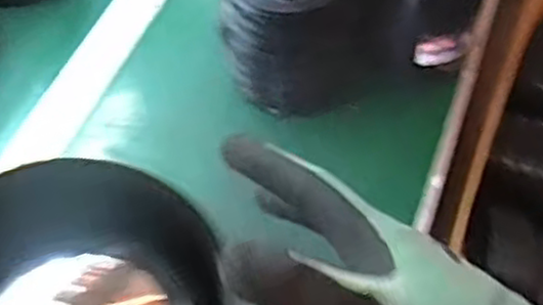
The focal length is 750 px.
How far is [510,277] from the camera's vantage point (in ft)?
2.250

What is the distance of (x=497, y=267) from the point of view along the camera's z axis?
0.688m

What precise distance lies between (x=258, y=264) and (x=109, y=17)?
554 mm

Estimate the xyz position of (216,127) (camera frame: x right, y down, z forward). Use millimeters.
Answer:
(-51, -24, 714)

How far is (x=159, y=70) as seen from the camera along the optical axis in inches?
29.41

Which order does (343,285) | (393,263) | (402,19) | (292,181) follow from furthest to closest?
(402,19) → (292,181) → (393,263) → (343,285)

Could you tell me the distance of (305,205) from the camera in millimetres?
340

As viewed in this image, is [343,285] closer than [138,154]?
Yes

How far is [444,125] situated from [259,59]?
0.195m

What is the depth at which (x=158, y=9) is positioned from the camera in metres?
0.776

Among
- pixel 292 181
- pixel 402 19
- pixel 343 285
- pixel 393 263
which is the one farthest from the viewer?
pixel 402 19

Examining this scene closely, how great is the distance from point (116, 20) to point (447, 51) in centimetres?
33.4

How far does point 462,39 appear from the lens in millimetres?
701

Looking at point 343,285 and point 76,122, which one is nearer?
point 343,285

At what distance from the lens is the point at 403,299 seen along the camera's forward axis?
0.930 ft

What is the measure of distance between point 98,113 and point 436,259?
485 millimetres

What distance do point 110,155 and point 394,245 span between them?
442 mm

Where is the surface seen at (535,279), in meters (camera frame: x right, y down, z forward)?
(0.249, 0.121, 0.692)

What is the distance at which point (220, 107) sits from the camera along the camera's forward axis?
72.2 cm

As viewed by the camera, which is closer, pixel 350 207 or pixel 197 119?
pixel 350 207

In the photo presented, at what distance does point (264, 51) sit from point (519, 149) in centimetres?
29.7

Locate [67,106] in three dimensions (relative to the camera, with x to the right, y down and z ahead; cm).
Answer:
(-19.1, -4.4, 72.6)

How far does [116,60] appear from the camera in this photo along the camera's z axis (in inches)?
29.65
